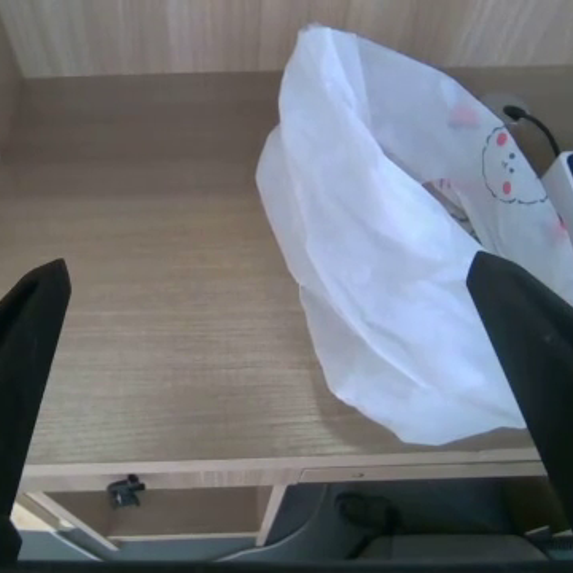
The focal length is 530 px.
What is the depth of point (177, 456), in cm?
38.5
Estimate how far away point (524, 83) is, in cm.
63.4
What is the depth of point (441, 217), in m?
0.35
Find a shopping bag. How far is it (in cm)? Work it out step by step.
Pixel: (385, 239)
Endpoints: (347, 33), (494, 429)
Size in pixels = √((494 − 347)² + (429 − 33)²) = 422 px
Physical size ≈ 31.0 cm
Depth = focal length × physical size ÷ size in pixels = 530 × 31.0 ÷ 422 = 38.9 cm
